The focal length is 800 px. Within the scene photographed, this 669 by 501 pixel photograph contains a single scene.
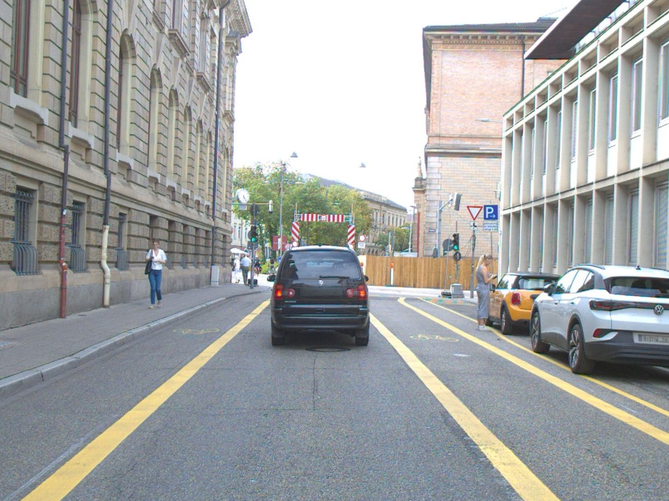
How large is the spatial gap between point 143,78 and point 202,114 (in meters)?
12.1

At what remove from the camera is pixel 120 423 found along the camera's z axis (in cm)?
758

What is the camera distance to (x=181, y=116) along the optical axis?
32016 mm

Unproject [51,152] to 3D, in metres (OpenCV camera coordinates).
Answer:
(-5.92, -1.96, 16.59)

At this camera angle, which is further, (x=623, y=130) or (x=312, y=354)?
(x=623, y=130)

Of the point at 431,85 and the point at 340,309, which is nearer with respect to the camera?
the point at 340,309

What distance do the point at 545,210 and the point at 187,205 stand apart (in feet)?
49.0

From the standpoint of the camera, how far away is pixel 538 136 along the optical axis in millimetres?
34243

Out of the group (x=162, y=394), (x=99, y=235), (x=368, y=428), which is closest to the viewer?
(x=368, y=428)

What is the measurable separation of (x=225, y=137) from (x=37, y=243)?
95.9ft

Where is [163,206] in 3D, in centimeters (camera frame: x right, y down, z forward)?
(-604, -147, 2818)

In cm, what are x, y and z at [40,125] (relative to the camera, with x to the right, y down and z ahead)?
(-594, -241, 1606)

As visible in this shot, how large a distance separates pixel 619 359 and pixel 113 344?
8099 mm

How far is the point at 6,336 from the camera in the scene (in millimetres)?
13449

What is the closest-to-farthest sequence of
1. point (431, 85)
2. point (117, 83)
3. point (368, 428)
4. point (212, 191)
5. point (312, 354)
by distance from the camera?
point (368, 428) → point (312, 354) → point (117, 83) → point (212, 191) → point (431, 85)

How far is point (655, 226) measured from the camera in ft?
73.4

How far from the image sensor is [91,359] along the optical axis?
483 inches

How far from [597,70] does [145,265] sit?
16.0 metres

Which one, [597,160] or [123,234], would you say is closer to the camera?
[123,234]

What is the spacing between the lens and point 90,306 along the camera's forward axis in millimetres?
19352

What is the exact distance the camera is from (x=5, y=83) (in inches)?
554

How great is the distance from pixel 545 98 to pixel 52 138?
23.3 metres

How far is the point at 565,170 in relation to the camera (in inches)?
1192
